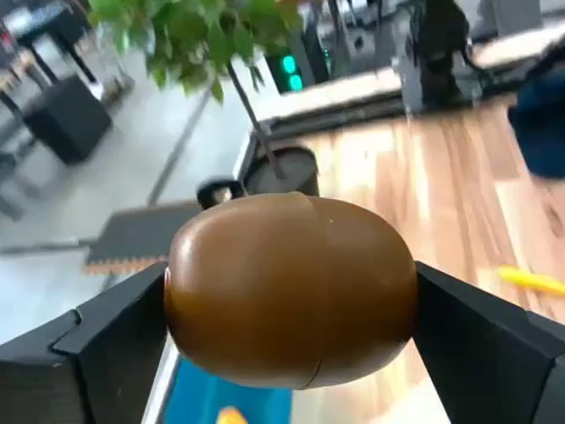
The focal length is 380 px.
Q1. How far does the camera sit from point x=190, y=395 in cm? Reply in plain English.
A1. Relative to the camera, point x=190, y=395 sits at a depth of 45 cm.

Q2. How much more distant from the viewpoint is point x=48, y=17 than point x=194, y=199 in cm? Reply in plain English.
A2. Point x=48, y=17 is farther from the camera than point x=194, y=199 by 102 cm.

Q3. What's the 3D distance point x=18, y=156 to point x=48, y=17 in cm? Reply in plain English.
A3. In the real scene, point x=18, y=156 and point x=48, y=17 are separated by 134 cm, point to point.

